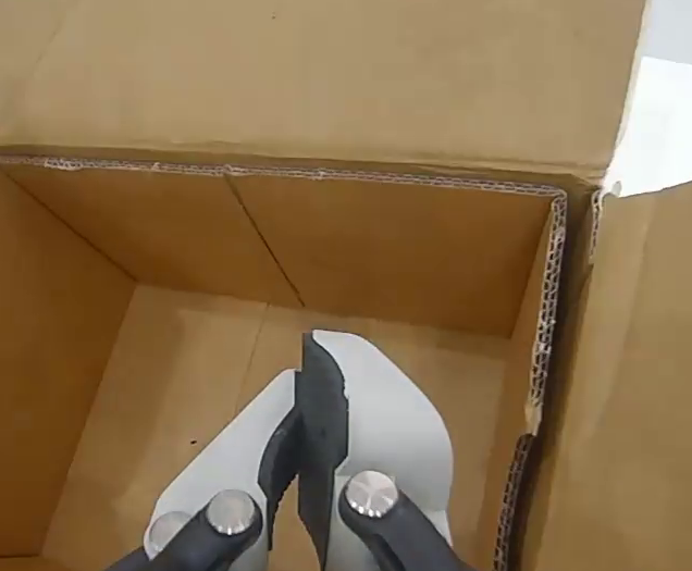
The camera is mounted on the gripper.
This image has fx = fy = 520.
Between the surface at (x=690, y=292) and the surface at (x=361, y=354), the one more in the foreground is the surface at (x=361, y=354).
Measured from the camera, the surface at (x=684, y=205) is 6.4 inches away.
In camera coordinates, the surface at (x=455, y=42) has a depth of 8.4 inches.
The depth of the surface at (x=670, y=523) is 5.1 inches.
From the viewpoint of this photo, the surface at (x=620, y=408) is 6.0 inches away.
The Euclidean distance from the surface at (x=670, y=523) to the surface at (x=690, y=292) measures 2.6 inches.
